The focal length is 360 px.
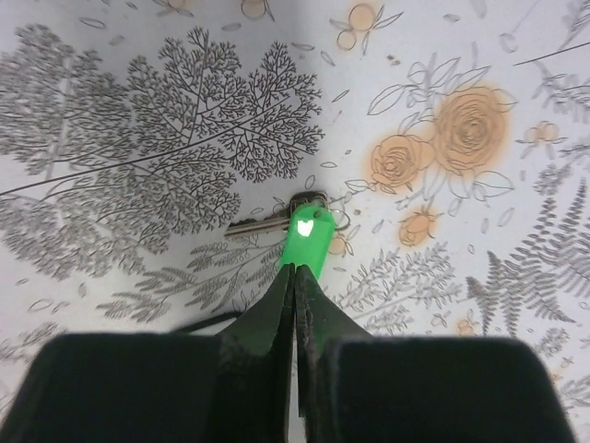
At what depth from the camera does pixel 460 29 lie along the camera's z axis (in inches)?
6.50

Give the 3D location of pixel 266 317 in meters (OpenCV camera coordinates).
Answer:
(-0.008, 0.023, 0.089)

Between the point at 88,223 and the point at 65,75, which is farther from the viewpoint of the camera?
the point at 88,223

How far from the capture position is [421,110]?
174 millimetres

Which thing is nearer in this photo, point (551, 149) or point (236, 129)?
point (236, 129)

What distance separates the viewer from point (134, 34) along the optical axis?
14.2cm

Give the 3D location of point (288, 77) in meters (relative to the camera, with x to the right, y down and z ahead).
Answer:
(-0.004, -0.065, 0.158)

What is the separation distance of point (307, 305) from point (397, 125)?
0.114m

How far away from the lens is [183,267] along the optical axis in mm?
178

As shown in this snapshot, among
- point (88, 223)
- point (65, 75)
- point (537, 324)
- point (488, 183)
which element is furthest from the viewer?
point (537, 324)

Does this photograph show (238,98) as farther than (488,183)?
No

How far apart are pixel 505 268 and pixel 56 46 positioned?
9.90 inches

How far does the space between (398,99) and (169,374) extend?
167mm

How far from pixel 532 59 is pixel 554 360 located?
0.670ft

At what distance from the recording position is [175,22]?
0.143 m

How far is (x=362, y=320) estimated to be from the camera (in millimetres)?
210

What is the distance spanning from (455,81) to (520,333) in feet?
0.562

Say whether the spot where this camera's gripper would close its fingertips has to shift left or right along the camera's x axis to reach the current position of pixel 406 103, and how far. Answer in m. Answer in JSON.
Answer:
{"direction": "right", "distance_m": 0.052}

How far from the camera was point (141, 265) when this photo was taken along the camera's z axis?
174 mm

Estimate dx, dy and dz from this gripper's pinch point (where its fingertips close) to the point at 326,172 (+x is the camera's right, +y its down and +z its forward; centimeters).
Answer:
(1.5, -4.5, 2.6)

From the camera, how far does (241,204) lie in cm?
17.3

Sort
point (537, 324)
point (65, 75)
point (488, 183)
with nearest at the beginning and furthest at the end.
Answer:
point (65, 75) < point (488, 183) < point (537, 324)

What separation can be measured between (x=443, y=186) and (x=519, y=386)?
0.566ft

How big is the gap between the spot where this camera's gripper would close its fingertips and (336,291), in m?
0.057

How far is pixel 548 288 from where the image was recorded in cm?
22.9

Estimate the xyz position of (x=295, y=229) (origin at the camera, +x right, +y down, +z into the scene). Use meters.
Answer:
(-0.001, 0.002, 0.174)

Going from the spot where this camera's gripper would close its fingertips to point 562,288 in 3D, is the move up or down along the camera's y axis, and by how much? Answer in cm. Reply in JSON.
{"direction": "down", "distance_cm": 2.2}
